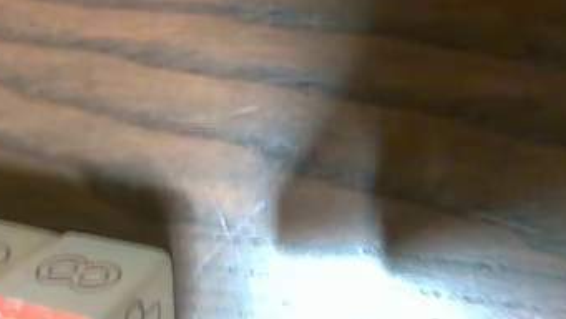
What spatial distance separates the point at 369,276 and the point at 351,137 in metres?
0.030

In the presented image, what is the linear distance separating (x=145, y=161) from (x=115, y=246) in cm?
2.2

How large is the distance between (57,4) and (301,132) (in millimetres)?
59

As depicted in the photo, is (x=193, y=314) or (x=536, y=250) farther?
(x=193, y=314)

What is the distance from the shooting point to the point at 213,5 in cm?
10.4

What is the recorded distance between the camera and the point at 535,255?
0.332 feet

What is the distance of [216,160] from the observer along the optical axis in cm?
11.4

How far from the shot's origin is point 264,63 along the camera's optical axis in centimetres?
10.5

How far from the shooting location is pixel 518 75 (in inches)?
3.66

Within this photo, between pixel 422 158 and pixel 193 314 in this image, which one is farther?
pixel 193 314

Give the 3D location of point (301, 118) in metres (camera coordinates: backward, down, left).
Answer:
(-0.106, -0.008, -0.003)

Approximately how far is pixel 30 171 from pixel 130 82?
3.8cm

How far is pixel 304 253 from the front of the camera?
0.115 meters

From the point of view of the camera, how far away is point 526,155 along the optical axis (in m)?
0.096

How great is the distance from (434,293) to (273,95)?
0.168 feet

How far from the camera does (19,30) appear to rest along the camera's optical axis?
0.389 ft

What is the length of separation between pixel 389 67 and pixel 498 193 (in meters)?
0.031

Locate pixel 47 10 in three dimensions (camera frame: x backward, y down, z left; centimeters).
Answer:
(-11.5, -3.2, 5.1)

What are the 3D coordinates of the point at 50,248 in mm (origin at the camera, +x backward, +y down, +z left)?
(-122, 21, 54)

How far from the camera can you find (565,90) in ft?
0.301

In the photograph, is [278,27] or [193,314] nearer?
[278,27]
